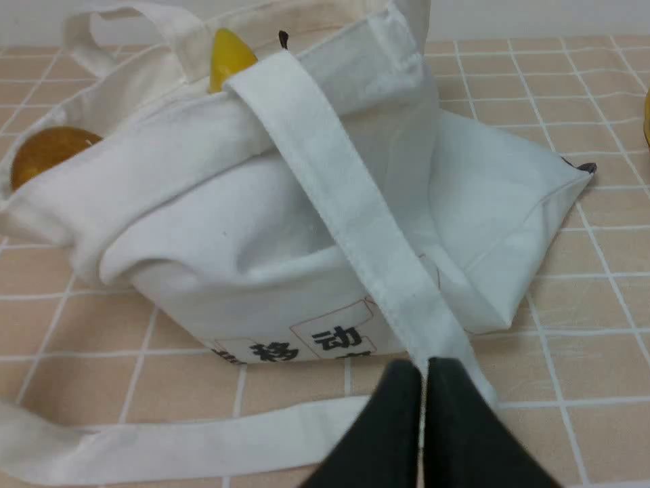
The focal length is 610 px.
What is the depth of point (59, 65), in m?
0.475
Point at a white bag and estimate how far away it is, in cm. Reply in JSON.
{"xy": [275, 251], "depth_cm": 21.1}
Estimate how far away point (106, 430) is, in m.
0.244
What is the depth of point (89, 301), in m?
0.300
